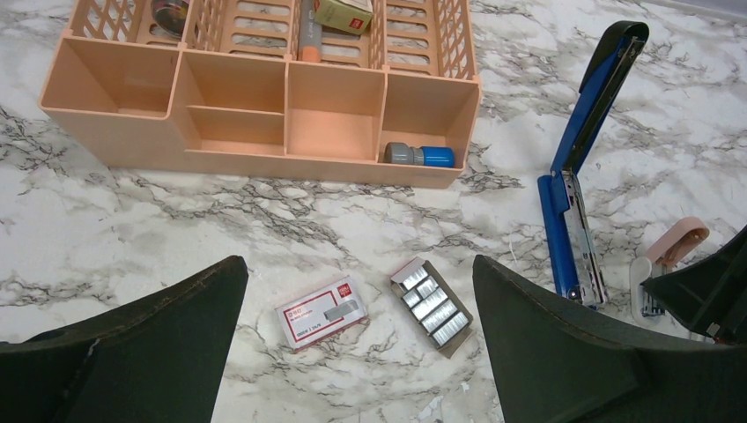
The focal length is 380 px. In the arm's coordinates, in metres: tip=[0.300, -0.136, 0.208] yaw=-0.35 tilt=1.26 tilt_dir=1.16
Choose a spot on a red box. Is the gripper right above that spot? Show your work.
Red box: at (321, 311)
Where the gripper would land: (327, 318)
Error right in the picture ≈ -0.004 m
Error up in the picture ≈ 0.006 m
Picture right, in the arm's axes = (cos(yaw), sin(yaw)) = (cos(-0.35), sin(-0.35)) = (0.939, -0.343)
Picture up, in the arm's axes = (-sin(yaw), cos(yaw)) = (0.343, 0.939)
Move = error right · picture right + error up · picture up = -0.004 · (0.939, -0.343) + 0.006 · (0.343, 0.939) = (-0.002, 0.007) m
Goal = tip + move = (0.300, -0.136) + (-0.002, 0.007) = (0.298, -0.129) m
Length of the move = √((-0.002)² + 0.007²) = 0.007 m
Lined up (within 0.02 m)? 0.007 < 0.02, so yes
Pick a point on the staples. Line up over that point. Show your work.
Staples: at (432, 306)
Where the gripper would land: (327, 318)
Error right in the picture ≈ 0.092 m
Error up in the picture ≈ 0.013 m
Picture right, in the arm's axes = (cos(yaw), sin(yaw)) = (cos(-0.35), sin(-0.35)) = (0.939, -0.343)
Picture up, in the arm's axes = (-sin(yaw), cos(yaw)) = (0.343, 0.939)
Move = error right · picture right + error up · picture up = 0.092 · (0.939, -0.343) + 0.013 · (0.343, 0.939) = (0.091, -0.019) m
Goal = tip + move = (0.300, -0.136) + (0.091, -0.019) = (0.391, -0.155) m
Length of the move = √(0.091² + (-0.019)²) = 0.093 m
Lined up before the move (within 0.02 m)? 0.093 ≥ 0.02, so no
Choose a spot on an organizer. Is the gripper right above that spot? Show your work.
Organizer: at (264, 164)
Where the gripper would land: (327, 318)
Error right in the picture ≈ -0.062 m
Error up in the picture ≈ 0.131 m
Picture right, in the arm's axes = (cos(yaw), sin(yaw)) = (cos(-0.35), sin(-0.35)) = (0.939, -0.343)
Picture up, in the arm's axes = (-sin(yaw), cos(yaw)) = (0.343, 0.939)
Move = error right · picture right + error up · picture up = -0.062 · (0.939, -0.343) + 0.131 · (0.343, 0.939) = (-0.013, 0.144) m
Goal = tip + move = (0.300, -0.136) + (-0.013, 0.144) = (0.287, 0.008) m
Length of the move = √((-0.013)² + 0.144²) = 0.145 m
Lined up (within 0.02 m)? 0.145 ≥ 0.02, so no
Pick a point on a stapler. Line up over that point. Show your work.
Stapler: at (573, 194)
Where the gripper would land: (327, 318)
Error right in the picture ≈ 0.238 m
Error up in the picture ≈ 0.123 m
Picture right, in the arm's axes = (cos(yaw), sin(yaw)) = (cos(-0.35), sin(-0.35)) = (0.939, -0.343)
Picture up, in the arm's axes = (-sin(yaw), cos(yaw)) = (0.343, 0.939)
Move = error right · picture right + error up · picture up = 0.238 · (0.939, -0.343) + 0.123 · (0.343, 0.939) = (0.266, 0.034) m
Goal = tip + move = (0.300, -0.136) + (0.266, 0.034) = (0.566, -0.102) m
Length of the move = √(0.266² + 0.034²) = 0.268 m
Lined up before the move (within 0.02 m)? 0.268 ≥ 0.02, so no
